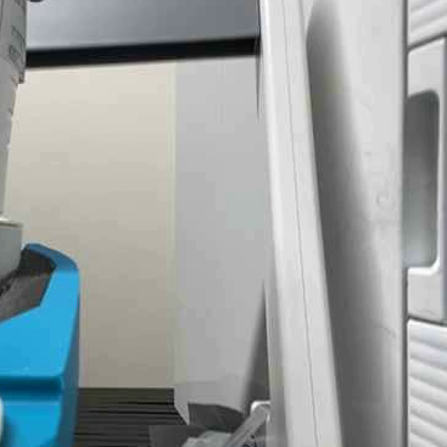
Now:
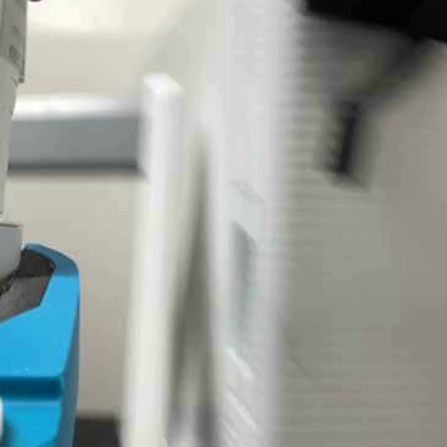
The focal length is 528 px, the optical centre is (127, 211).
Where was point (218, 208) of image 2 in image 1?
[352, 80]
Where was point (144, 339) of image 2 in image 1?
[279, 234]
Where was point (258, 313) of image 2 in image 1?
out of view
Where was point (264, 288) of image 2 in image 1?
out of view
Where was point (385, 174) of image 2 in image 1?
out of view
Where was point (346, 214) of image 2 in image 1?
out of view
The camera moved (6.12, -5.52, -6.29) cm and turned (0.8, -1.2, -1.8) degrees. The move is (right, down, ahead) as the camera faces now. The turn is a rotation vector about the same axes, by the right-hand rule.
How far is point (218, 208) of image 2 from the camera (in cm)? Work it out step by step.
Same point in image 1: (352, 80)
Lens distortion: small
With the camera's turn undone = (352, 80) rotated by (-0.8, 1.2, 1.8) degrees = (368, 94)
Disparity in x = 368 - 218 = 150 px
Pixels from centre = 368 - 127 = 241 px
Depth = (focal length × move right - pixels from centre × move ahead) / disparity = (528 × 6.12 - 241 × (-6.29)) / 150 = (3231.36 - (-1515.89)) / 150 = 4747.25 / 150 = 31.6 cm
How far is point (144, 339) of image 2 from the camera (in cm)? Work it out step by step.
Same point in image 1: (279, 234)
Lens distortion: small
With the camera's turn undone = (279, 234) rotated by (-0.8, 1.2, 1.8) degrees = (290, 247)
Disparity in x = 290 - 144 = 146 px
Pixels from centre = 290 - 127 = 163 px
Depth = (focal length × move right - pixels from centre × move ahead) / disparity = (528 × 6.12 - 163 × (-6.29)) / 146 = (3231.36 - (-1025.27)) / 146 = 4256.63 / 146 = 29.2 cm
